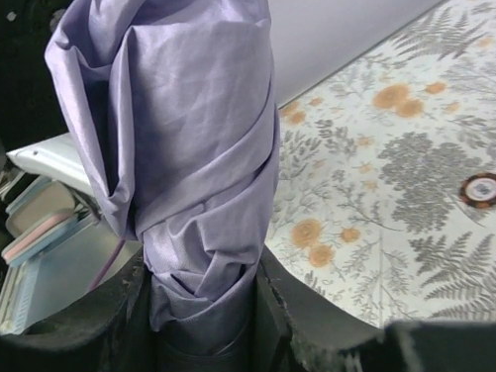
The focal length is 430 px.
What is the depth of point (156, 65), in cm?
8.7
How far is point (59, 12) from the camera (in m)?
0.203
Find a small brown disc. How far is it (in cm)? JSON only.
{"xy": [483, 188], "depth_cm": 40.5}
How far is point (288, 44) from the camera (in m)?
0.719
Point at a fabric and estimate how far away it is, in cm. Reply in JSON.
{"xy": [183, 119], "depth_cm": 9.0}
